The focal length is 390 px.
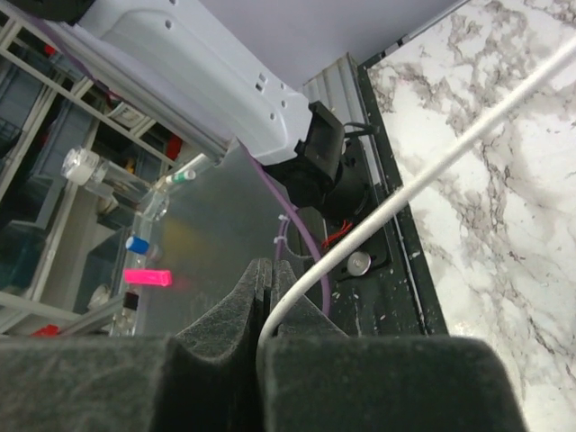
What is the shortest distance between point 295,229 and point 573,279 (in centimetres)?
31.9

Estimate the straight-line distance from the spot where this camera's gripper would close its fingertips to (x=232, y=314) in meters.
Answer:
0.06

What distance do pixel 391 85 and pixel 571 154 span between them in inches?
10.25

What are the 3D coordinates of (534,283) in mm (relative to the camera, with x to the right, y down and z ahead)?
(205, 56, 323)

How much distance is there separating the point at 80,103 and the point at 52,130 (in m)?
0.24

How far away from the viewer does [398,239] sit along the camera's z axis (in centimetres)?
42.8

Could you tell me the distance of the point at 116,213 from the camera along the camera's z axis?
261.8 centimetres

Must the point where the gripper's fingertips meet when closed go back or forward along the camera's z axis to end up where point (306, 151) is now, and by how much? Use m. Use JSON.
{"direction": "forward", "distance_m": 0.215}

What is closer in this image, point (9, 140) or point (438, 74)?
point (438, 74)

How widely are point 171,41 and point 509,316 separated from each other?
1.115ft

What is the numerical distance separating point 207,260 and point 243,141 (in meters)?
0.33

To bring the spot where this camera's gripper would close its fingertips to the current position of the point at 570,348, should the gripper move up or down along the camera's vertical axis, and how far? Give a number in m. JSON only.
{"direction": "down", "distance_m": 0.079}

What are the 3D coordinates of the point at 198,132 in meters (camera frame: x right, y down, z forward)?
(-0.169, -0.157, 0.734)

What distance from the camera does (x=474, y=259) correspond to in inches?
14.34

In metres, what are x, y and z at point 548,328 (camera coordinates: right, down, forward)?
(0.204, 0.088, 0.302)

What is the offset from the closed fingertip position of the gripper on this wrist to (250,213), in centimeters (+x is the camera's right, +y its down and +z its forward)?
(-5.4, -2.3, 47.1)

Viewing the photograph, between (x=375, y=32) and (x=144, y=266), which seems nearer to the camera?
(x=375, y=32)

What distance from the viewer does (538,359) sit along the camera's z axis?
297 millimetres

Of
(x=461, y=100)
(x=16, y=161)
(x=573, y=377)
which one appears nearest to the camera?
(x=573, y=377)

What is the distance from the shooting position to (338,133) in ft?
1.32

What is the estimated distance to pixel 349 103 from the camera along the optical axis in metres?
0.59

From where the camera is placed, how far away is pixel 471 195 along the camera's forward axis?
395 mm

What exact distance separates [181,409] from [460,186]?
0.42 meters

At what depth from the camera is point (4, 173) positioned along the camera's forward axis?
73.54 inches

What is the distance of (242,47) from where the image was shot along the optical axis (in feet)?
1.02

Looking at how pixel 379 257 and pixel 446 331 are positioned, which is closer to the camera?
pixel 446 331

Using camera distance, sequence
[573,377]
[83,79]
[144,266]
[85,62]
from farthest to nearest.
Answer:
1. [83,79]
2. [144,266]
3. [85,62]
4. [573,377]
